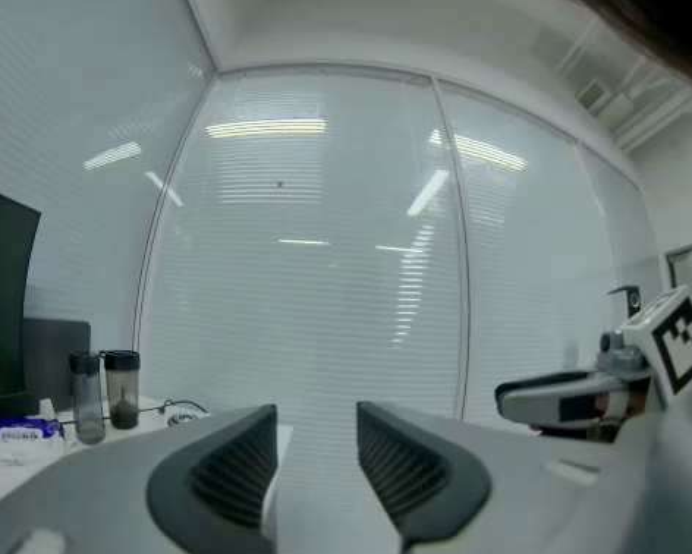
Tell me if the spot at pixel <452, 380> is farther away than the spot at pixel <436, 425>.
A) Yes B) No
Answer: A
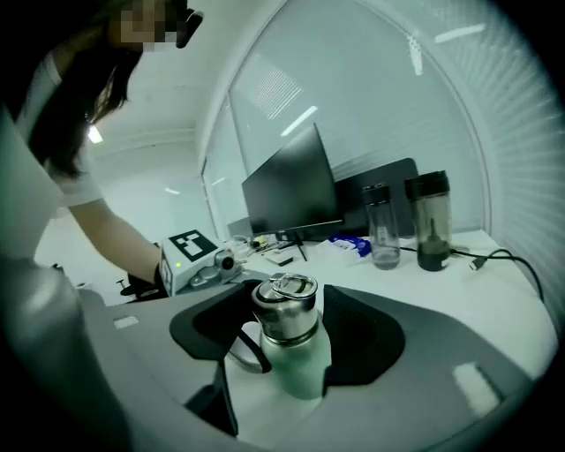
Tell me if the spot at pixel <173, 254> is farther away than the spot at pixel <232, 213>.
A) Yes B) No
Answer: B
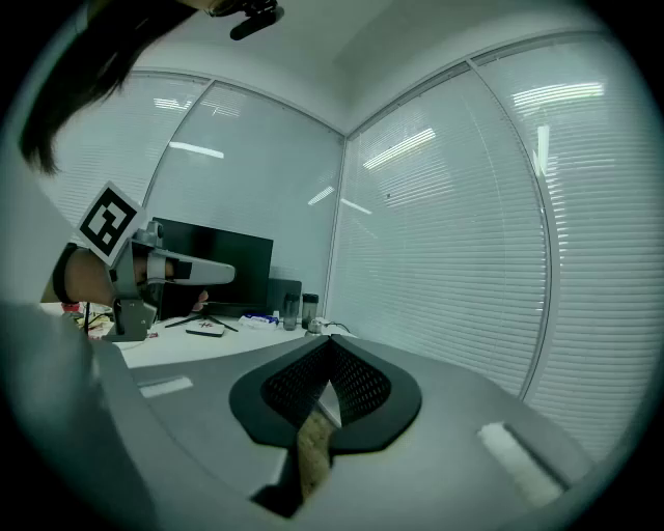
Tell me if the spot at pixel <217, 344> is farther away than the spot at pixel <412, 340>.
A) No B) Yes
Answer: A
